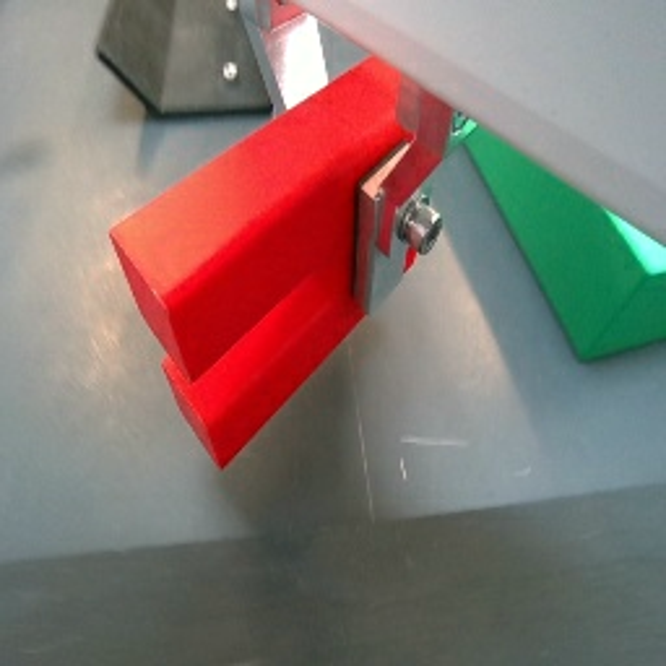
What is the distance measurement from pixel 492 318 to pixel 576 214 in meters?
0.051

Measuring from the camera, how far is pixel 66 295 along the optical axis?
19.9 centimetres

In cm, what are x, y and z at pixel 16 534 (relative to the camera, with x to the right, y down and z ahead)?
(-11.4, 5.6, 14.9)

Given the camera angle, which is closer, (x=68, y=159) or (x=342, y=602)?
(x=342, y=602)

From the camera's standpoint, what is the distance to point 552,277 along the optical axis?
0.670ft

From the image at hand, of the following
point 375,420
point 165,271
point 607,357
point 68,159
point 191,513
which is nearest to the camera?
point 165,271

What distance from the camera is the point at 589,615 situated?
0.104 metres

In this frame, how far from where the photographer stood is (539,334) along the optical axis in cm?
20.1

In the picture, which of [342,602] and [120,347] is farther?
[120,347]

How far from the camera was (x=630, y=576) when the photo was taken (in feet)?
0.382

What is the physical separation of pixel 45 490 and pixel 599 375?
245mm

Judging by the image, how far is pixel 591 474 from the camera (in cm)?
17.0

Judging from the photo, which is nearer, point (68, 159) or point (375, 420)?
point (375, 420)

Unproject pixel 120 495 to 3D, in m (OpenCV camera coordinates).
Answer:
(-0.080, 0.048, 0.157)

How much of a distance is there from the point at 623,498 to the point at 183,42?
0.331 meters

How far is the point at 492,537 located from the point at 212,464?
0.107 meters

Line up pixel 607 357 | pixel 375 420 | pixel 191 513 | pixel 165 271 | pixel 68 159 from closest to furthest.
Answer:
pixel 165 271, pixel 191 513, pixel 375 420, pixel 607 357, pixel 68 159

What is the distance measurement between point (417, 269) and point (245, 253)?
0.134 meters

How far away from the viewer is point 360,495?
16.2 cm

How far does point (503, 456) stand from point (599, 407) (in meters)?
0.053

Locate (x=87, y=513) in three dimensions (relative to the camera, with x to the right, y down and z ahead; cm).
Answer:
(-9.1, 5.2, 15.3)

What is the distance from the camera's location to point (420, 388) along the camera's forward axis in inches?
7.26

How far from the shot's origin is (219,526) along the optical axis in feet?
0.502
